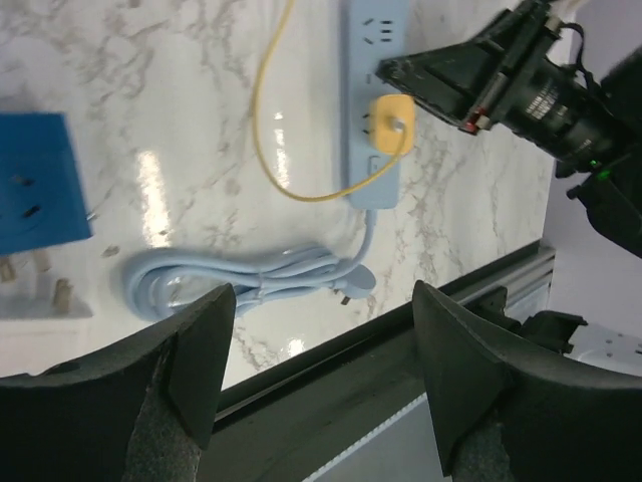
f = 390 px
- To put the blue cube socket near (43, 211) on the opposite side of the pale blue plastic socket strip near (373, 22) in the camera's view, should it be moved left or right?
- right
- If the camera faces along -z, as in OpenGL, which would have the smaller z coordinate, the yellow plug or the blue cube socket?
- the yellow plug
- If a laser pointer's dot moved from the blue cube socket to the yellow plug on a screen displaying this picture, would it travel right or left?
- right
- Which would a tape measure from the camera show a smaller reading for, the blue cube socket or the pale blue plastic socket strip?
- the blue cube socket
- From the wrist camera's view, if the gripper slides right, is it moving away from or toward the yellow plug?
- toward
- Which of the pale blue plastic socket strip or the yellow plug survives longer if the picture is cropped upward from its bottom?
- the pale blue plastic socket strip
